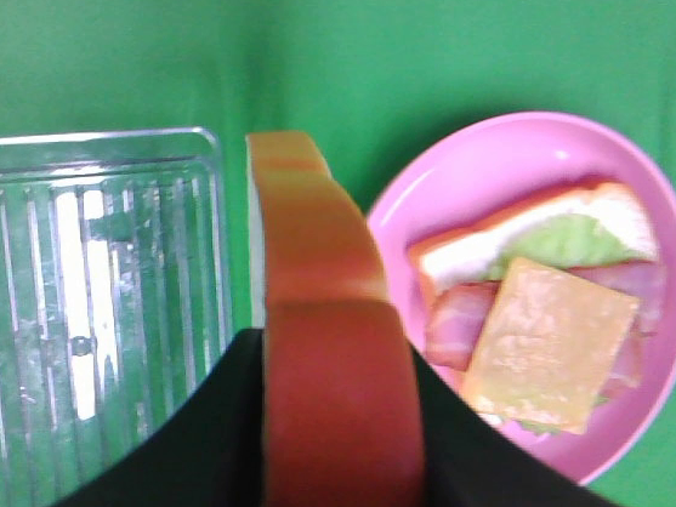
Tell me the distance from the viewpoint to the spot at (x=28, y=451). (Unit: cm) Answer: Roughly 29.0 centimeters.
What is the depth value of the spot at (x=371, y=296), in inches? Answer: Roughly 3.3 inches.
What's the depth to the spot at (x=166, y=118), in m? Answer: The spot at (x=166, y=118) sits about 0.281 meters away.
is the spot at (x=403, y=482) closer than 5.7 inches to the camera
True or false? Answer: true
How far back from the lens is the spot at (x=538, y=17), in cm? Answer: It's about 32.3 centimeters away.
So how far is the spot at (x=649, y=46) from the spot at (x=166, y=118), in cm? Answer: Close to 27.3 centimeters.
